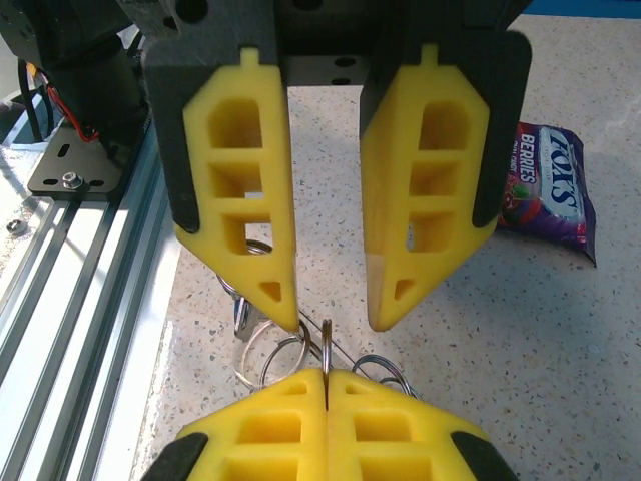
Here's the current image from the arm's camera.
which one is more distant the point at (306, 37) or the point at (514, 287) The point at (514, 287), it's more distant.
Can you tell how far the point at (283, 43) is from the camera, in centimeters? Somewhere near 10.2 cm.
Work out how far the point at (566, 309) is from the camera's viewpoint. Measure in centimeters. Around 27.1 cm.
I want the one farther from the camera, the point at (555, 145) or the point at (248, 289). That would be the point at (555, 145).
how far the point at (555, 145) from the point at (566, 309)
Measure in centimeters. Looks like 13.7 cm.
what depth is the point at (247, 267) at
Measure in centimeters. 9.0 cm, roughly.
What's the spatial distance between the point at (306, 37) and the point at (514, 287), in centimeters? About 24.3 cm apart.
Please compute the straight-line distance between the point at (247, 267) and the point at (248, 289). Measure in centimeters. My estimate is 0.6 cm.
